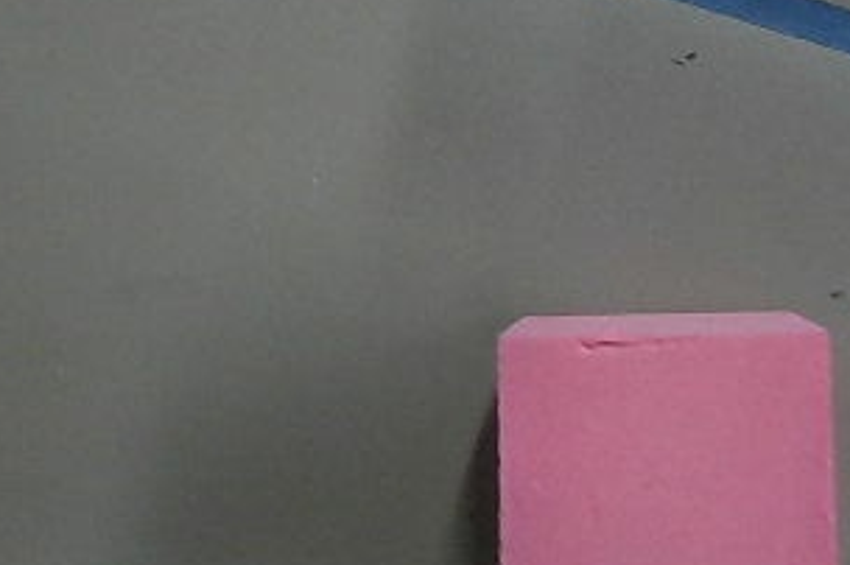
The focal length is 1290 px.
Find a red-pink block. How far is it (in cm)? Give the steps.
Location: (666, 437)
Endpoints: (503, 493), (835, 487)
Size in pixels = sqrt((835 - 503)^2 + (493 - 487)^2) = 332 px
True size: about 6.1 cm
Distance from the camera = focal length * true size / size in pixels = 1290 * 6.1 / 332 = 23.7 cm
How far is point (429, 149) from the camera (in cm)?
30.5
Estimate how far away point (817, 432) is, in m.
0.24
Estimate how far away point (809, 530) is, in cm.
23.6
